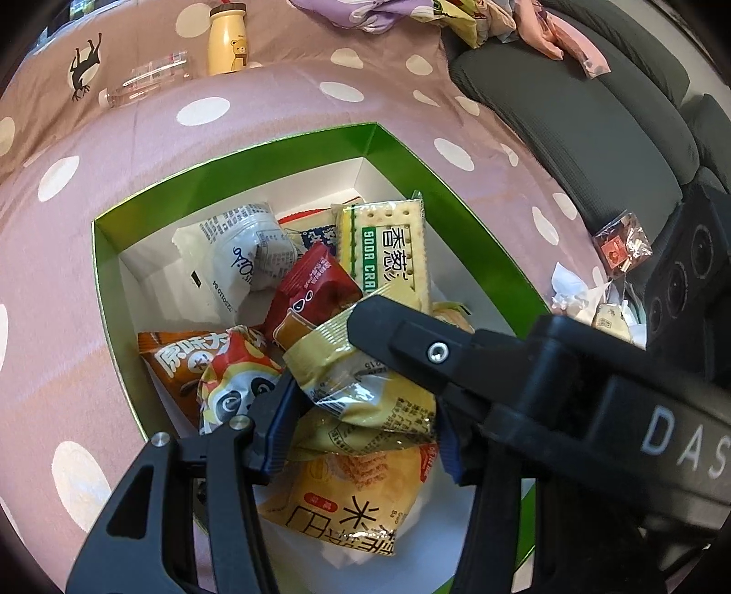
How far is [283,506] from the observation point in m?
0.100

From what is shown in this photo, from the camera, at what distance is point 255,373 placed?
0.099 m

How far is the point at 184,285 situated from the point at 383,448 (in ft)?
0.506

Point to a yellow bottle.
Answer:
[226,39]

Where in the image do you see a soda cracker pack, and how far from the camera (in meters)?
[389, 246], 0.165 meters

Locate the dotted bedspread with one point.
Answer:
(55, 283)

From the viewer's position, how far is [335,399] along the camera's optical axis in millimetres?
89

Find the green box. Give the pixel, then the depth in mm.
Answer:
(283, 155), 153 mm

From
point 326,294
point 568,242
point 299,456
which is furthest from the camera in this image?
point 568,242

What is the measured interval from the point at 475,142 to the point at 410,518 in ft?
1.635

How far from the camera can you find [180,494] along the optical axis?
50mm

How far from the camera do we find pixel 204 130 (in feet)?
0.712

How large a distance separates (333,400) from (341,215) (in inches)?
4.87

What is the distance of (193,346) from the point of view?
104mm

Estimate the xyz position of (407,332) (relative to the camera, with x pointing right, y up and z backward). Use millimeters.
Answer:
(11, -9, -70)

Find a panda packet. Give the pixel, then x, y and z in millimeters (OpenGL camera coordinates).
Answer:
[228,379], at (-52, -30, -94)

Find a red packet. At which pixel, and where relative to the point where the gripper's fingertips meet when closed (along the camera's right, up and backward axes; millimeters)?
(315, 287), offset (-24, 40, -2)

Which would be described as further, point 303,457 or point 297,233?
point 297,233

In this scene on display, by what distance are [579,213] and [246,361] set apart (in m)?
0.643

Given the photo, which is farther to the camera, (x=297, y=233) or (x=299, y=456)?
(x=297, y=233)

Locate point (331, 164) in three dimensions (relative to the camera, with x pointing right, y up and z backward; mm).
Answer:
(-25, 99, -188)

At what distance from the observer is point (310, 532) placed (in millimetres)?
96

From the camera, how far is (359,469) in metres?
0.117
